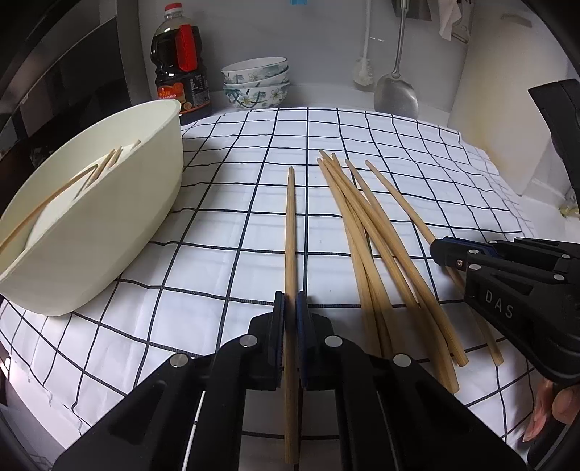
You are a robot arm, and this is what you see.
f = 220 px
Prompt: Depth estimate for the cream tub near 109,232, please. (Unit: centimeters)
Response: 10.2 centimeters.

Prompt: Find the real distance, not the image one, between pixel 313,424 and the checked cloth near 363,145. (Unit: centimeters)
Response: 29.5 centimeters.

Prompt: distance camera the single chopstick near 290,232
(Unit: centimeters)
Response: 16.4 centimeters.

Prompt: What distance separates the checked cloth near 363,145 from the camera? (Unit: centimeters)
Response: 26.2 centimeters.

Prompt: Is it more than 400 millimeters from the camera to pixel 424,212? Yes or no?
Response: No.

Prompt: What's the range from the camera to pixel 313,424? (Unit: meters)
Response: 0.083 meters.

